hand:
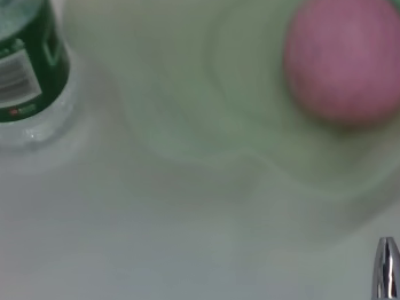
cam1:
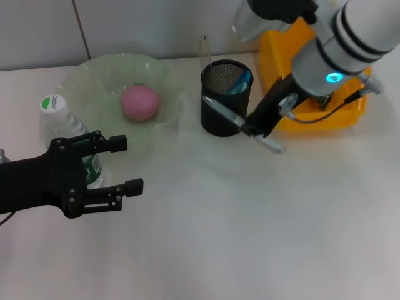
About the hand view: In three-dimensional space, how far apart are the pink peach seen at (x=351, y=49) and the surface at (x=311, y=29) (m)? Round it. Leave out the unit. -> 0.02
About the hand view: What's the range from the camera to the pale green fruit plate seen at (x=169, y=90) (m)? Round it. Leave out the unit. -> 0.34
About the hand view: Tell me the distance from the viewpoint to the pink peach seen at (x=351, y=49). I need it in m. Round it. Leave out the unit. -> 0.31
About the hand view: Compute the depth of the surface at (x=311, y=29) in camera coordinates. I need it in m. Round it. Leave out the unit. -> 0.32
